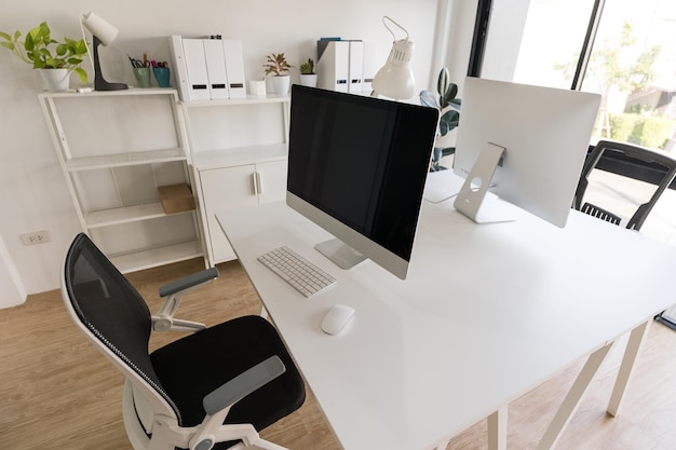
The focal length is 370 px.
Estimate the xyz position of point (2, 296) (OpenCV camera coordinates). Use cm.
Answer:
(-204, 43, 225)

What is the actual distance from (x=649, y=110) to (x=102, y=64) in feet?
10.4

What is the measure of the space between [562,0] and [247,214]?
260 centimetres

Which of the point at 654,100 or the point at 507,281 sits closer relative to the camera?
the point at 507,281

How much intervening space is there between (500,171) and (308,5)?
1.78 meters

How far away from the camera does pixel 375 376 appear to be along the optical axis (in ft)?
2.78

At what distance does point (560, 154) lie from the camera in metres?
1.26

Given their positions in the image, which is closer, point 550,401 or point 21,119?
point 550,401

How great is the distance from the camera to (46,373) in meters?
1.82

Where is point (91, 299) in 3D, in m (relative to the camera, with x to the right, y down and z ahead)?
(-0.56, 0.17, 0.84)

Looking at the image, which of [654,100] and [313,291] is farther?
[654,100]

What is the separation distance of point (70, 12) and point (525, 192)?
2.43 m

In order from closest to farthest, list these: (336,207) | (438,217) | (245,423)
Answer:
(245,423) < (336,207) < (438,217)

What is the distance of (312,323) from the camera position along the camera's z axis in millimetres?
1005

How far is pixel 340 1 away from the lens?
2.54 metres

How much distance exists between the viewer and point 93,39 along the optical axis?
189cm

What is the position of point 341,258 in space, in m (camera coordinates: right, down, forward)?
(0.01, 0.12, 1.28)

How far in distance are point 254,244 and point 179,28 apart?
5.31 feet

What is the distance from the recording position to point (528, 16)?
2.83 meters

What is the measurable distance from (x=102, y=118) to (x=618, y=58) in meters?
3.14

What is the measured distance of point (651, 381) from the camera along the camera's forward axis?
1.78m

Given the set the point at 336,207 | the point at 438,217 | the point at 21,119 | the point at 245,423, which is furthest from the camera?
the point at 21,119

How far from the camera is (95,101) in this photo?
218 cm
